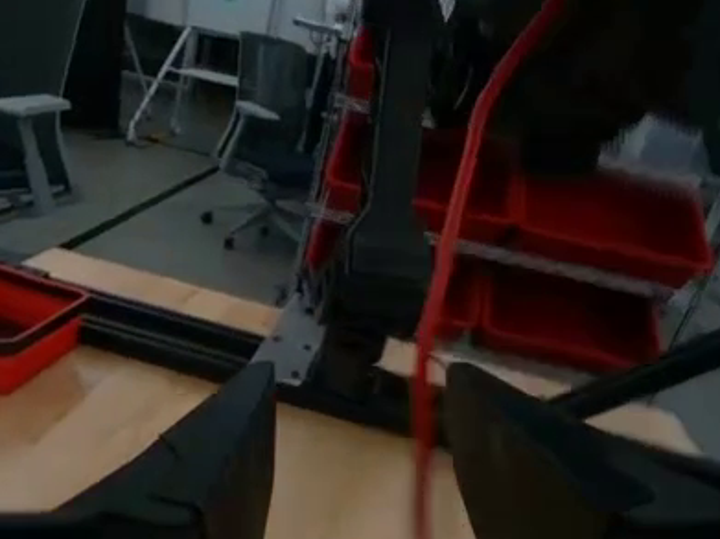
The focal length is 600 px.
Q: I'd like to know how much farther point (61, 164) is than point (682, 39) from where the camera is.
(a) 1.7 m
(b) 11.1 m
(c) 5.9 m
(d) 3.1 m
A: a
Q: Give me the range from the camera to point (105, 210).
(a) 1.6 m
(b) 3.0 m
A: b
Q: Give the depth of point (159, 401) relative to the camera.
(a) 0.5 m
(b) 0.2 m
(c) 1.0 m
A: a
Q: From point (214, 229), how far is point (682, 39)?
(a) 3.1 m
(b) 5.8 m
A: a
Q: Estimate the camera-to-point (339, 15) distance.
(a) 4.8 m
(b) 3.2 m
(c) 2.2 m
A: c
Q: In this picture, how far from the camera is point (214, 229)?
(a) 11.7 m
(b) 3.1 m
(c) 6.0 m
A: b
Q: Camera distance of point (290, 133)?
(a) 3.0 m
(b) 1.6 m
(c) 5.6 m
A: a
